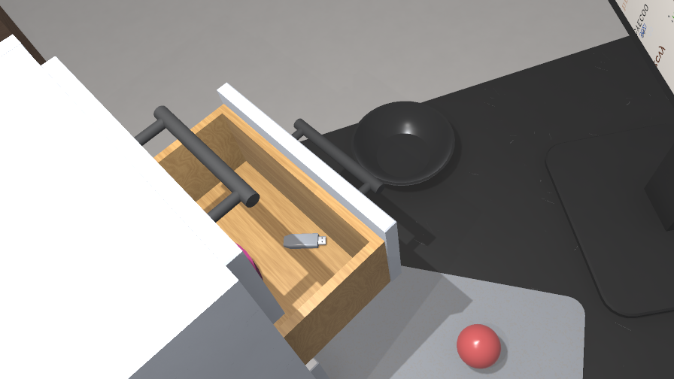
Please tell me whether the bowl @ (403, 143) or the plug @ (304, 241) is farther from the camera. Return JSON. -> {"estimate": "bowl"}
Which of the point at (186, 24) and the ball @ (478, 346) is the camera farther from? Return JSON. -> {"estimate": "point at (186, 24)"}
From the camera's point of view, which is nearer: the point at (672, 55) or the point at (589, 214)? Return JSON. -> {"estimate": "point at (672, 55)"}
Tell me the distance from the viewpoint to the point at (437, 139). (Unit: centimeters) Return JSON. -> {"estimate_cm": 68.5}
